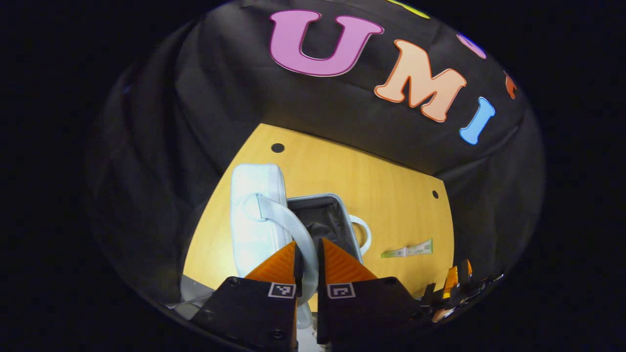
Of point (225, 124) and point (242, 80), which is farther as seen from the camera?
point (225, 124)

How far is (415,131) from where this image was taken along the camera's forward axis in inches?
20.42

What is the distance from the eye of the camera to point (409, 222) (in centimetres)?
55.9

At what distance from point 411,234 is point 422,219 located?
123mm

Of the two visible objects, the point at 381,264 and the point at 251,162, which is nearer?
the point at 381,264

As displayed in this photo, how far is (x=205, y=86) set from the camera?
17.70 inches

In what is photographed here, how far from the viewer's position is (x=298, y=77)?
426 mm

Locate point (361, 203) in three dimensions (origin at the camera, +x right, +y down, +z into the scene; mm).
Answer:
(187, 110, 567)

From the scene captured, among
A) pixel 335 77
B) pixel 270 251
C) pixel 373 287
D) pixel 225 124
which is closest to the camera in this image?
pixel 373 287

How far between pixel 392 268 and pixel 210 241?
629 millimetres

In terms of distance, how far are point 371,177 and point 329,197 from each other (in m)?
0.27

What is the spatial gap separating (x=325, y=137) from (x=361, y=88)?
1.022 ft

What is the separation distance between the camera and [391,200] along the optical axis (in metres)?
0.60

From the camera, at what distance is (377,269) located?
1.399 feet

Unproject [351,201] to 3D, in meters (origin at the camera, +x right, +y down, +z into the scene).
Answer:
(0.147, 0.099, 0.564)

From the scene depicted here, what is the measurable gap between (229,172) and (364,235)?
54.7 centimetres

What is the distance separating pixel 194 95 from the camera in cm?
46.9

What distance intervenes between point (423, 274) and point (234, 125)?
46.79 inches

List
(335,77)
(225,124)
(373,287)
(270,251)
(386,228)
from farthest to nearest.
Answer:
1. (225,124)
2. (386,228)
3. (335,77)
4. (270,251)
5. (373,287)

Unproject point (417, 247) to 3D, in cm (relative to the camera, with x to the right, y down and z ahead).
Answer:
(33.7, 25.2, 37.4)

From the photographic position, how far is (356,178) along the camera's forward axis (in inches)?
24.69

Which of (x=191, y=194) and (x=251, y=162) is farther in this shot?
(x=191, y=194)

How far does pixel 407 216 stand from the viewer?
573 millimetres
